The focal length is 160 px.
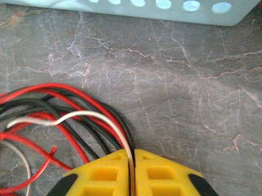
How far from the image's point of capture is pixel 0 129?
132mm

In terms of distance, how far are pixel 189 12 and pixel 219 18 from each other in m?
0.018

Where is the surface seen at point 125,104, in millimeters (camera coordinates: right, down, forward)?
(-5, 5, 111)

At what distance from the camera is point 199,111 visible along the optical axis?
0.100 meters

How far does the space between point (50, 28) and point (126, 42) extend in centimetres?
6.5

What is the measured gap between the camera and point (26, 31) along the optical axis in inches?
5.23

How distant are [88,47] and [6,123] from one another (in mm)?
93

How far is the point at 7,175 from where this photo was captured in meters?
0.128

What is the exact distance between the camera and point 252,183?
3.60 inches

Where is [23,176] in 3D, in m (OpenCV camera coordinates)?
(-0.085, 0.063, 0.125)

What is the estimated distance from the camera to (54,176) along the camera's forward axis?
0.390 feet

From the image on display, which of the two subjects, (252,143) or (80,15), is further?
(80,15)

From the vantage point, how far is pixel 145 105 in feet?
0.353

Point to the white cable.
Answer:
(95, 114)

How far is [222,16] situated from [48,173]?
0.156 m

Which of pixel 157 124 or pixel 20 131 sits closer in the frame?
pixel 157 124

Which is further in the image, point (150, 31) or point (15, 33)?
point (15, 33)

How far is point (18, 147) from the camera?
0.418ft
